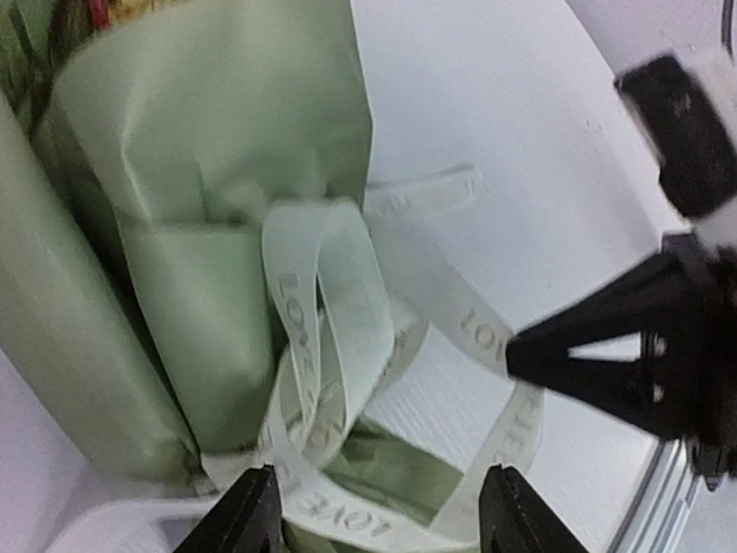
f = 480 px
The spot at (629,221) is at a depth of 45.1 cm.
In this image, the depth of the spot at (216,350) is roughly 14.5 cm.
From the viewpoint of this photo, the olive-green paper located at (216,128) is 14.0 cm away.
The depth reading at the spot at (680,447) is 40.2 cm.
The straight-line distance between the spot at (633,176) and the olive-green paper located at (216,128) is 49.6 cm.
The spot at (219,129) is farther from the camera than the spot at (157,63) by 2.5 cm.
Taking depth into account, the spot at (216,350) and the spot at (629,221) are 45.2 cm apart.
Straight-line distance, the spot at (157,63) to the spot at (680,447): 53.3 cm.
